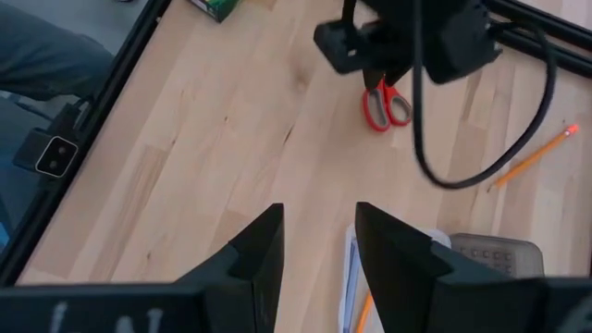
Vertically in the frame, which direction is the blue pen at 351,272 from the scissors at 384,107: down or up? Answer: Down.
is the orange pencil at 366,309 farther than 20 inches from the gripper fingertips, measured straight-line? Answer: No.
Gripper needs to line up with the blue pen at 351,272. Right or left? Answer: Right.
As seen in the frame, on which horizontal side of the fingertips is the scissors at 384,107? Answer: Right.
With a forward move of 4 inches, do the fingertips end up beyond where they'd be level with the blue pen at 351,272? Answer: No.
